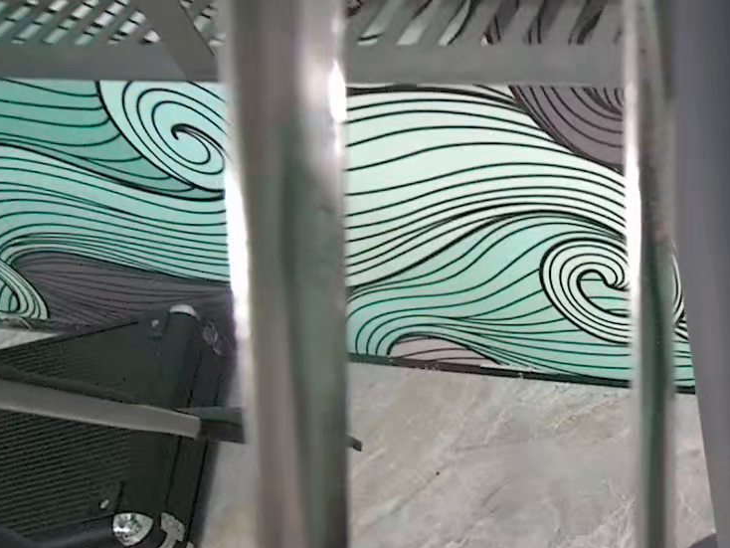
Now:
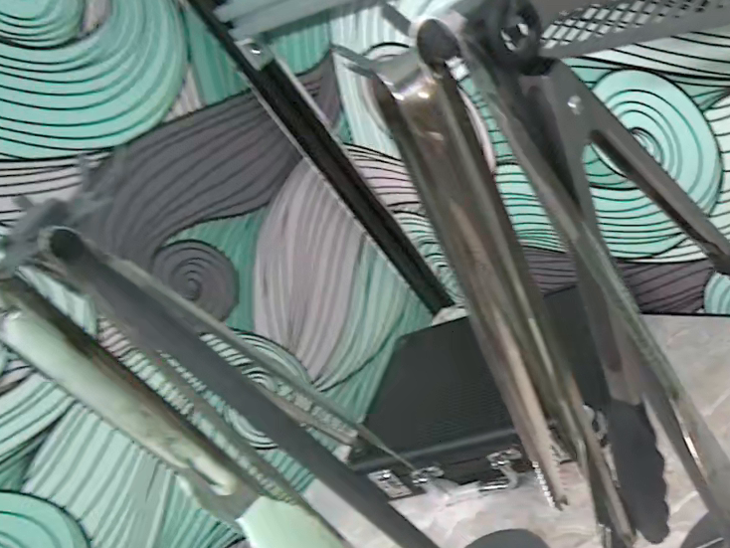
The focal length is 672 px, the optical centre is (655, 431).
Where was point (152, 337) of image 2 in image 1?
out of view
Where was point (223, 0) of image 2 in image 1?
out of view
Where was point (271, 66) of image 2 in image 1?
out of view
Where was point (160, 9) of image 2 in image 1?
out of view
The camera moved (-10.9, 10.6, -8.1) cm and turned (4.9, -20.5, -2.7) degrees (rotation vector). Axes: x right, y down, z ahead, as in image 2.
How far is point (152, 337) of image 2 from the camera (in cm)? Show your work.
In image 1: out of view, so can't triangulate
Depth ≈ 34.2 cm
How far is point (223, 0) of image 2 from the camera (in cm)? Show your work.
In image 1: out of view, so can't triangulate
Depth ≈ 73.4 cm
